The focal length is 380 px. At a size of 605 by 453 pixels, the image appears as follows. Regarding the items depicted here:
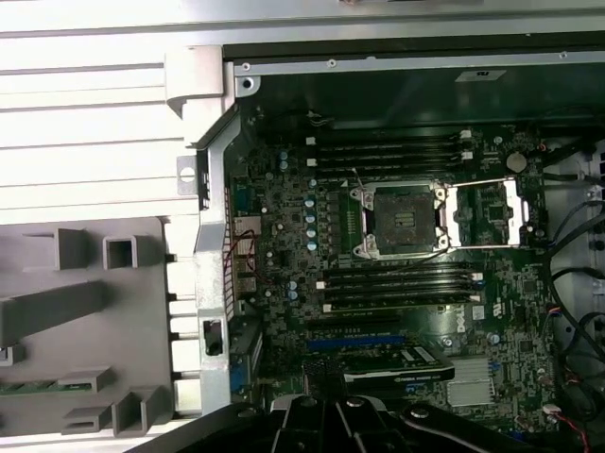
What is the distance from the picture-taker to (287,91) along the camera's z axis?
0.247 meters

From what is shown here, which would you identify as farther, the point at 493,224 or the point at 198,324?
the point at 493,224

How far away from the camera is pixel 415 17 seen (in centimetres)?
39.2

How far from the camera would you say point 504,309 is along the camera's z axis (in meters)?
0.365

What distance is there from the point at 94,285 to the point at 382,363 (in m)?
0.277

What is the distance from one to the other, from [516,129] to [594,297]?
0.191 m

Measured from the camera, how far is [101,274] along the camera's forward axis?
0.373 meters

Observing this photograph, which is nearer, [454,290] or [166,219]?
[454,290]

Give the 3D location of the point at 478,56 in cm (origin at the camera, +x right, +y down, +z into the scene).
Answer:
(10.4, -10.2, 21.8)

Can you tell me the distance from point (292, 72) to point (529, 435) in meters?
0.399

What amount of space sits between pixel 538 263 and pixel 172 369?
38.0 cm

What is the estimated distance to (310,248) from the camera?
1.163 ft

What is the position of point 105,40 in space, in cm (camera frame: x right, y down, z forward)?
(-20.3, -19.8, 38.5)

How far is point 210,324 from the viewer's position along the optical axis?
211mm

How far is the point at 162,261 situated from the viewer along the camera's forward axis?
37.6 centimetres

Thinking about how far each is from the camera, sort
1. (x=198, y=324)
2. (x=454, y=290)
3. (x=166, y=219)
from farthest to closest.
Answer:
(x=166, y=219)
(x=454, y=290)
(x=198, y=324)

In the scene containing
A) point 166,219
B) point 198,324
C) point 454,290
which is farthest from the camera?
point 166,219

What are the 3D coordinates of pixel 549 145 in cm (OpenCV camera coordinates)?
(25.9, -8.8, 38.7)

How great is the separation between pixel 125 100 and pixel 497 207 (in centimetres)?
39.2

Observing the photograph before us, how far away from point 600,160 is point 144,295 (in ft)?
1.574

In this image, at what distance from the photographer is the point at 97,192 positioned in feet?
1.250

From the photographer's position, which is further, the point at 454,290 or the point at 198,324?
the point at 454,290

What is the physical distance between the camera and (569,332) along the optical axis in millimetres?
375
